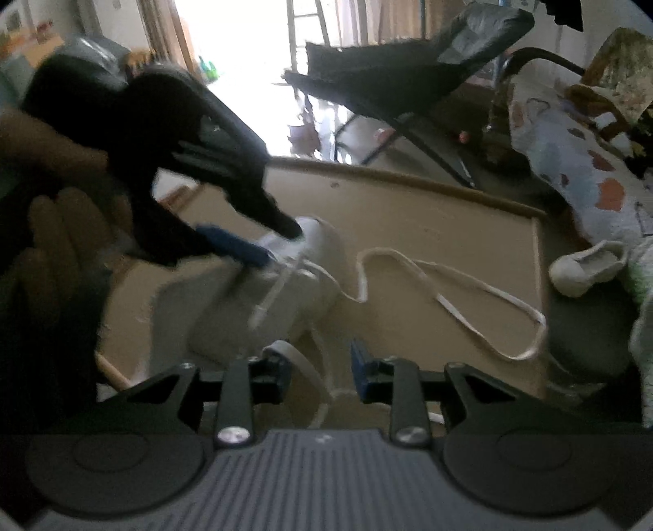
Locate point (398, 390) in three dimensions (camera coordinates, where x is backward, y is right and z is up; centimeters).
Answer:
(-7.7, 2.1, -3.2)

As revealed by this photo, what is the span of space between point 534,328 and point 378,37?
155.6 cm

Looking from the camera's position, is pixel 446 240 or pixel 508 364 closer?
pixel 508 364

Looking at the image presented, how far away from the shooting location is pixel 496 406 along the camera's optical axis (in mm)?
60

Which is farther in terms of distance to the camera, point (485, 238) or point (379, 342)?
point (485, 238)

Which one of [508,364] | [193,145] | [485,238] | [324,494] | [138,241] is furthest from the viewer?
[485,238]

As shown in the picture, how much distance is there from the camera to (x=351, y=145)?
50.30 inches

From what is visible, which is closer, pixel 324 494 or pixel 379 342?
pixel 324 494

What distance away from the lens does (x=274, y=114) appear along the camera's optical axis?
1670mm

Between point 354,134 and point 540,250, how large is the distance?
4.088 ft

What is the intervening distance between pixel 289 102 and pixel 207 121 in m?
1.973

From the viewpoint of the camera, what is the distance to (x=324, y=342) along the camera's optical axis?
0.246 m

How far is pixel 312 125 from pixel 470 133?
0.741 metres

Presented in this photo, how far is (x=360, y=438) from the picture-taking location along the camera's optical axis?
0.052 m

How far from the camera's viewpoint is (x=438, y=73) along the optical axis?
26.18 inches

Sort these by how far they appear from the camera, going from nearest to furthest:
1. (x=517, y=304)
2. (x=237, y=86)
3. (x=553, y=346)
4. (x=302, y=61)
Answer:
(x=517, y=304) → (x=553, y=346) → (x=302, y=61) → (x=237, y=86)

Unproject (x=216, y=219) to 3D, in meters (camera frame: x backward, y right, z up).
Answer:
(-0.362, -0.133, 0.068)

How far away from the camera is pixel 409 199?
0.343m

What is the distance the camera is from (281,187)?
0.385 meters

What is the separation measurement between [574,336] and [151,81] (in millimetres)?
647

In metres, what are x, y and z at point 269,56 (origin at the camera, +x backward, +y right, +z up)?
(-2.620, -0.568, 2.330)

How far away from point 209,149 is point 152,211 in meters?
0.052

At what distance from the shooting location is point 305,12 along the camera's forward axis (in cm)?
144.1
